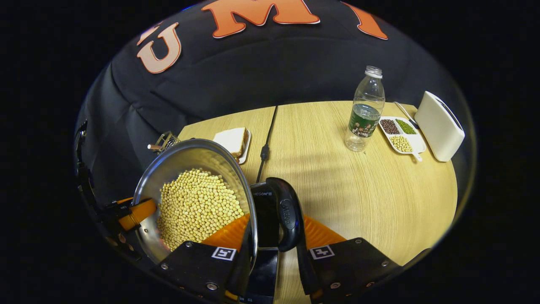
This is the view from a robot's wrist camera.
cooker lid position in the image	cooker lid not visible
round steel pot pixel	(198, 169)
